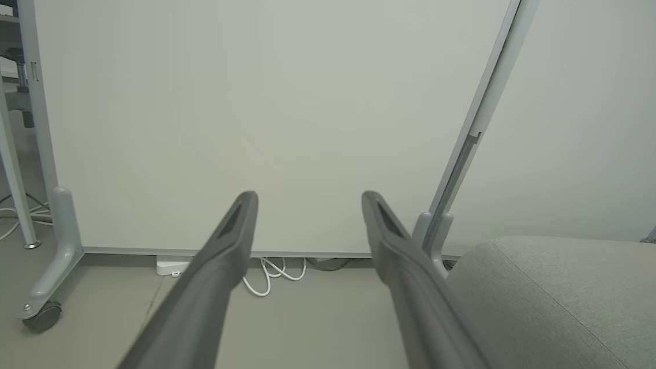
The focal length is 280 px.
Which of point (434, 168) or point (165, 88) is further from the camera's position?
point (434, 168)

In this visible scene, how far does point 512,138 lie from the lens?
0.83 metres

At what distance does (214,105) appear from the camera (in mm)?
613

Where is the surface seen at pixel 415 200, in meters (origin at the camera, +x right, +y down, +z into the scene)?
(0.261, 0.046, 0.855)

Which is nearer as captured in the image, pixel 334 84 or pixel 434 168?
pixel 334 84

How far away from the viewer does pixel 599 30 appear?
2.396 feet

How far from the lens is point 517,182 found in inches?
35.90

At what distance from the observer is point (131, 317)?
63.7 cm

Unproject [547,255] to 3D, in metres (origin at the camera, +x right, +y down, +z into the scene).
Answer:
(0.422, 0.136, 0.545)

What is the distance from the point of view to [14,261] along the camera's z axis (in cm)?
69.5

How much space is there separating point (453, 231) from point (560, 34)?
2.033 feet

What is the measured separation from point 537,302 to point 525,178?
0.57 m

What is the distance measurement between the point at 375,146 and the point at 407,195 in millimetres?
197

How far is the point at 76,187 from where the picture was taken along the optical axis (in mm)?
624

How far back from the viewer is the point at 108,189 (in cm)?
64.2

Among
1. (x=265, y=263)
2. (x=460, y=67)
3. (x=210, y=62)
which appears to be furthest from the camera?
(x=265, y=263)

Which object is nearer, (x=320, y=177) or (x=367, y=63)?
(x=367, y=63)

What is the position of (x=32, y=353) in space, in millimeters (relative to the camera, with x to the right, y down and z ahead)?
(-590, 340, 516)

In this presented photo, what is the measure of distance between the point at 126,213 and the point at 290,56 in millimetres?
550

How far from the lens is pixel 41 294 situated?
556 mm

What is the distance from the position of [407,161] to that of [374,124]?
6.01 inches

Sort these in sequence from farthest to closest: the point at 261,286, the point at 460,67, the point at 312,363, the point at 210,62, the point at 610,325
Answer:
the point at 261,286 > the point at 460,67 > the point at 312,363 > the point at 210,62 > the point at 610,325

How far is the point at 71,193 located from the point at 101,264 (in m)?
0.24
